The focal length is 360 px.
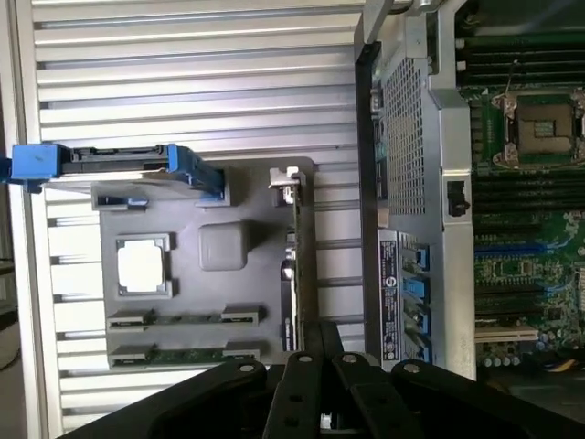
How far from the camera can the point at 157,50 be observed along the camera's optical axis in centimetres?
36.9

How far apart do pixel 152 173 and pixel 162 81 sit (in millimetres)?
198

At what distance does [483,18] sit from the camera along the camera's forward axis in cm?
32.1

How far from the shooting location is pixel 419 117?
0.750 ft

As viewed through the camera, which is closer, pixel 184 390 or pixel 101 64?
pixel 184 390

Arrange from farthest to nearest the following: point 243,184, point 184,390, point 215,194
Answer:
point 243,184, point 215,194, point 184,390

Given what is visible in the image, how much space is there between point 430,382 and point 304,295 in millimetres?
270

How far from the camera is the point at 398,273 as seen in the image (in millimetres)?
352

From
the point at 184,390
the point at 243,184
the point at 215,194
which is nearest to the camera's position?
the point at 184,390

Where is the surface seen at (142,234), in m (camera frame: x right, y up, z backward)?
(-0.147, -0.011, -0.351)

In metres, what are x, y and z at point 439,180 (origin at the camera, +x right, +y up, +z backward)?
(0.083, 0.024, -0.202)

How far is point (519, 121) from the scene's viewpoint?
34.4 cm

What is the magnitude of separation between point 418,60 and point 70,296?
1.276 feet

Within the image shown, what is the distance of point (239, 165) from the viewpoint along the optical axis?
36.1 centimetres

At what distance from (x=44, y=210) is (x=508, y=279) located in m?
0.476

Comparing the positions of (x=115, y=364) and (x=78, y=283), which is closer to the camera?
(x=115, y=364)

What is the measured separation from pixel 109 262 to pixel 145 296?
0.174 ft

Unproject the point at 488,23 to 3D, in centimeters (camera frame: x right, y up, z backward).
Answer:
(18.2, 18.5, -32.9)

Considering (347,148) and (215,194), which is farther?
(347,148)

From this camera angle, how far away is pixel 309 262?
36.6cm

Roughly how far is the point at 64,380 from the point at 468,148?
17.09 inches

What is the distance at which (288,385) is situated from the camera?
0.092m

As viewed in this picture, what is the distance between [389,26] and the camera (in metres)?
0.287
